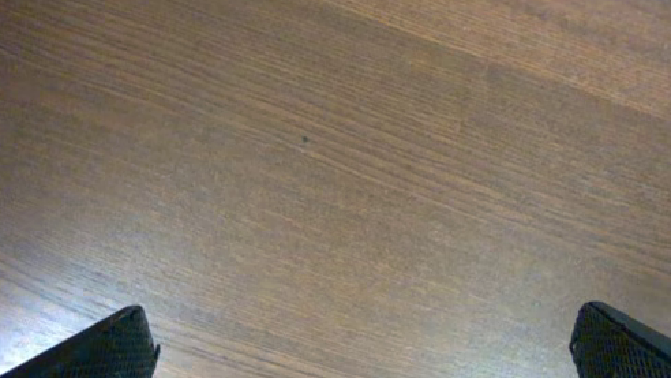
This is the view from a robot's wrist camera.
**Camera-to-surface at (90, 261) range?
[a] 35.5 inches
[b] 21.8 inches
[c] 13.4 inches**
[c] 13.4 inches

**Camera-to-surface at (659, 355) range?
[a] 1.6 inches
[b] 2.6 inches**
[b] 2.6 inches

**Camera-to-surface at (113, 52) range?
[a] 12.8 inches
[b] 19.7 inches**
[a] 12.8 inches

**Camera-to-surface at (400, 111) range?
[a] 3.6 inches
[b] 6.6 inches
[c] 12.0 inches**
[c] 12.0 inches

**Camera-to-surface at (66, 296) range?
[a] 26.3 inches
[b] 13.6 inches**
[b] 13.6 inches

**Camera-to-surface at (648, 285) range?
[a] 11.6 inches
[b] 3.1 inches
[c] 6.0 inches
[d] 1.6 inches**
[a] 11.6 inches

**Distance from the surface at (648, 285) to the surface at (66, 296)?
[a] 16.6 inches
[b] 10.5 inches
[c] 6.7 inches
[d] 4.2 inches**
[a] 16.6 inches

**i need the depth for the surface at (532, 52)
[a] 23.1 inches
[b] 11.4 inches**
[b] 11.4 inches

